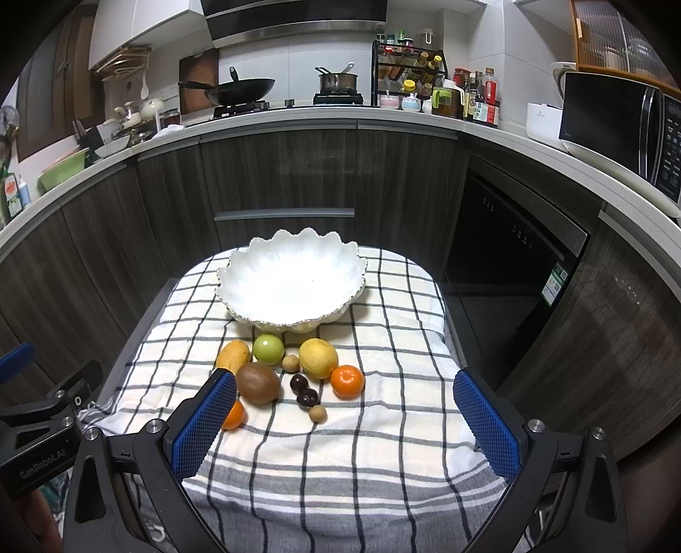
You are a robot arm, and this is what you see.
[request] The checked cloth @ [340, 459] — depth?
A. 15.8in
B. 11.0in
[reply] B
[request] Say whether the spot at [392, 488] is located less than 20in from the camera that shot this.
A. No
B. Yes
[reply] B
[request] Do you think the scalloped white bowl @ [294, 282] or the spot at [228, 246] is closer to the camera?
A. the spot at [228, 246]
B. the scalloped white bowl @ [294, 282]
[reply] B
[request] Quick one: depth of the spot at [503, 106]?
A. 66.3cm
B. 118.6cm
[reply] A
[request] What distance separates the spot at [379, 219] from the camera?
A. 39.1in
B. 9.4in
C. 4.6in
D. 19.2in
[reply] A
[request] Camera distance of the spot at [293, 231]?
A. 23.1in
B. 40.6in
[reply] B
